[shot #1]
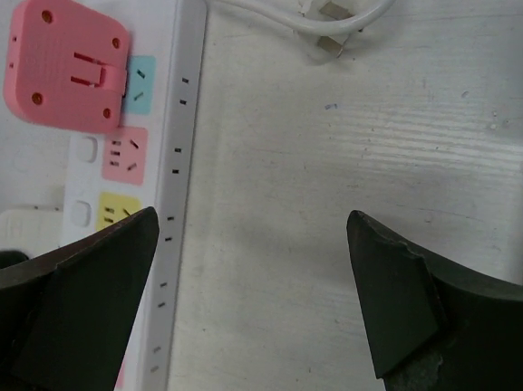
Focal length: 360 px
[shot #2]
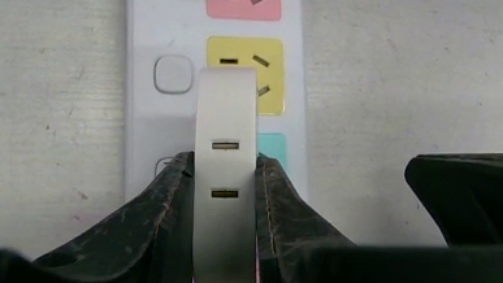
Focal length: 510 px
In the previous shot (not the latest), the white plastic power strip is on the left.
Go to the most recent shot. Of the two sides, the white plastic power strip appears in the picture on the left.
